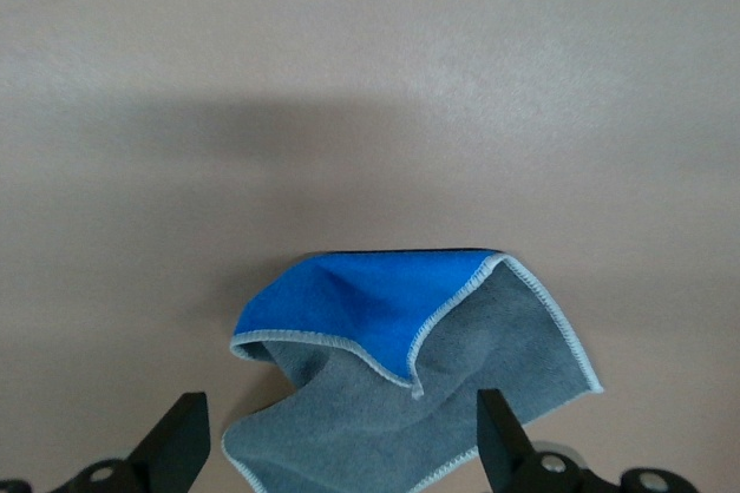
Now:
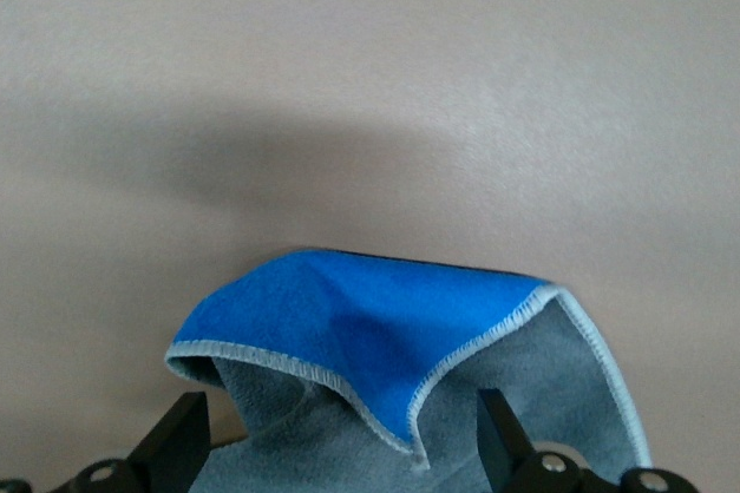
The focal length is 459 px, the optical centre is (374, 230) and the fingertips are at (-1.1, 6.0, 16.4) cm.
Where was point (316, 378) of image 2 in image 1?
[336, 345]
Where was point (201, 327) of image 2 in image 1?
[251, 322]
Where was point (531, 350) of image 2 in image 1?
[491, 302]
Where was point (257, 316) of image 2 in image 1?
[289, 309]
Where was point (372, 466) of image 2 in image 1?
[386, 399]
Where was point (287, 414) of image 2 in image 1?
[320, 371]
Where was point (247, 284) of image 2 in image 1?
[278, 287]
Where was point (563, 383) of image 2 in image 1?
[519, 323]
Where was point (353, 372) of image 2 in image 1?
[362, 336]
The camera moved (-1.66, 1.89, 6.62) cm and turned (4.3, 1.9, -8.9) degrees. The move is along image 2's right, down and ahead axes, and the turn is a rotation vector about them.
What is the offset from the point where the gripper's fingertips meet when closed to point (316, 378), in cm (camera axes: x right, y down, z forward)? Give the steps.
Same point in image 1: (336, 345)
Lens distortion: small
With the camera's turn undone = (336, 345) rotated by (-4.3, -1.9, 8.9) degrees = (299, 374)
Parallax in x = 299 - 316 = -17 px
Pixels from centre = 299 - 374 = -75 px
Depth = (focal length * move right - pixels from centre * move ahead) / parallax = (459 * (-1.66) - (-75) * 6.62) / (-17) = (-761.94 - (-496.5)) / (-17) = -265.44 / (-17) = 15.6 cm
Right of the camera = (x - centre x) * depth / focal length = (316 - 374) * 15.6 / 459 = -2.0 cm
Down from the camera = (y - centre y) * depth / focal length = (378 - 230) * 15.6 / 459 = 5.0 cm
From the fingertips = (right, down, depth) - fingertips = (-2.0, 5.0, 15.6) - (-1.1, 6.0, 16.4) = (-0.9, -1.0, -0.8) cm
Between the fingers? maybe
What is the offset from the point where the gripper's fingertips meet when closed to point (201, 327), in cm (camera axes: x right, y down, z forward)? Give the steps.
Same point in image 1: (251, 322)
Lens distortion: small
With the camera's turn undone = (251, 322) rotated by (-4.3, -1.9, 8.9) degrees = (217, 337)
Parallax in x = 217 - 201 = 16 px
Pixels from centre = 217 - 374 = -157 px
Depth = (focal length * move right - pixels from centre * move ahead) / parallax = (459 * (-1.66) - (-157) * 6.62) / 16 = (-761.94 - (-1039.34)) / 16 = 277.4 / 16 = 17.3 cm
Right of the camera = (x - centre x) * depth / focal length = (201 - 374) * 17.3 / 459 = -6.5 cm
Down from the camera = (y - centre y) * depth / focal length = (327 - 230) * 17.3 / 459 = 3.7 cm
From the fingertips = (right, down, depth) - fingertips = (-6.5, 3.7, 17.3) - (-1.1, 6.0, 16.4) = (-5.4, -2.3, 0.9) cm
Between the fingers? no
